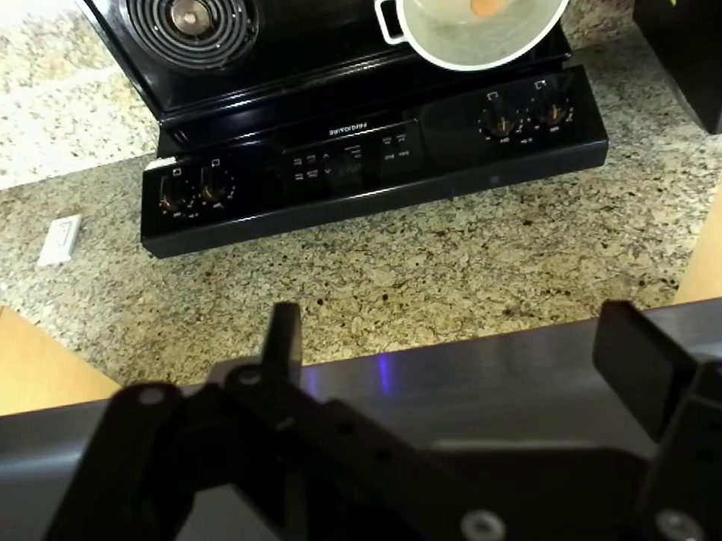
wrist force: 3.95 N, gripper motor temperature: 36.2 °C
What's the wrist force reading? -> 3.95 N
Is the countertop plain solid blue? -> No, it's speckled beige and gray.
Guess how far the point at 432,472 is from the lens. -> 80 mm
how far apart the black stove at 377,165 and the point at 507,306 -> 302 mm
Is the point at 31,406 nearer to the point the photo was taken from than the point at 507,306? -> yes
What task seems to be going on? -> The robot seems to be working at a stove with a pot on it, perhaps cooking.
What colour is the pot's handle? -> The pot's handle is white.
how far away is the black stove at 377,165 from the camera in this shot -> 888 mm
